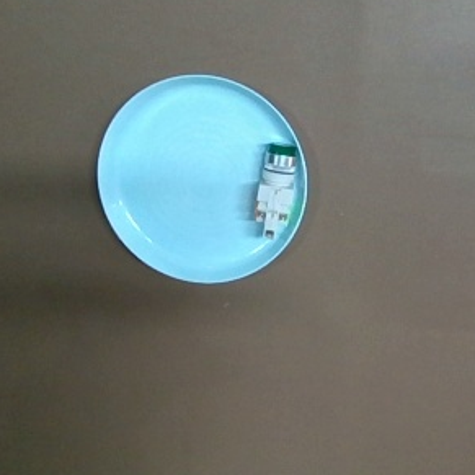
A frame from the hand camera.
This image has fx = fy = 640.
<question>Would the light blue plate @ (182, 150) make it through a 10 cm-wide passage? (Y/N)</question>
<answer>N</answer>
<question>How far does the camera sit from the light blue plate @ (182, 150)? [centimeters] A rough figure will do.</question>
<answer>56 cm</answer>
